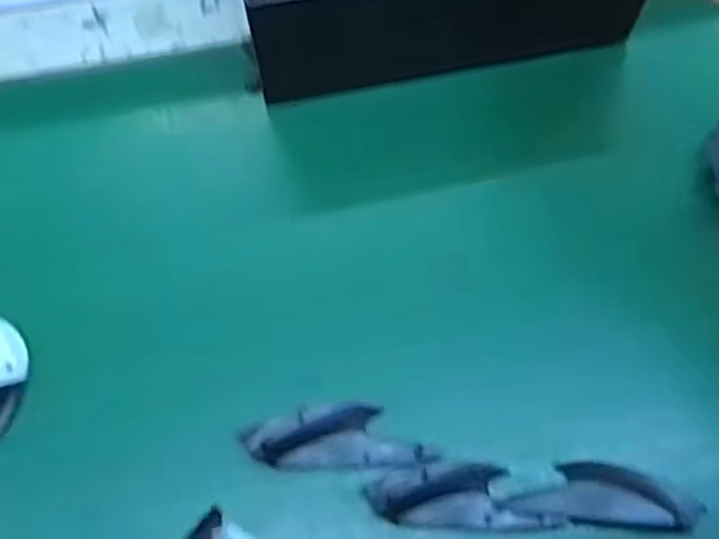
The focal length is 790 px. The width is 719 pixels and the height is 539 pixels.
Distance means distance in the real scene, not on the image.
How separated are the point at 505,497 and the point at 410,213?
199 mm

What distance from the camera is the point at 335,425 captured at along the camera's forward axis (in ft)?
1.342

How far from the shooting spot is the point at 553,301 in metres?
0.506

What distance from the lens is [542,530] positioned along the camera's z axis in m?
0.394

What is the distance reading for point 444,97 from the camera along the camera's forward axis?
0.507 metres

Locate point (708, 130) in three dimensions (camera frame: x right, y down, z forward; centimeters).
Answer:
(20.3, -7.9, 46.3)

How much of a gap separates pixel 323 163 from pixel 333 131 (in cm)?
2.0

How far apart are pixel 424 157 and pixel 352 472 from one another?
0.695ft

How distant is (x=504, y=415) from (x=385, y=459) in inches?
5.23

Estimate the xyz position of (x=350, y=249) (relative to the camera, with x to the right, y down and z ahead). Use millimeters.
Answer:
(-5, -11, 520)

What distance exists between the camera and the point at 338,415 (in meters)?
0.410

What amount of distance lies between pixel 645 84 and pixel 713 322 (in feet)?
0.485

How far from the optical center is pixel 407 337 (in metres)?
0.521

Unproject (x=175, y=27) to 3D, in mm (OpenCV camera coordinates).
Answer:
(-114, -149, 508)

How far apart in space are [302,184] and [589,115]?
18.2 cm

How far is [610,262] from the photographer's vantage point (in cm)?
49.1

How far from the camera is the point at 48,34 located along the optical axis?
0.510m

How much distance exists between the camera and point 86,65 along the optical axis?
0.501 metres
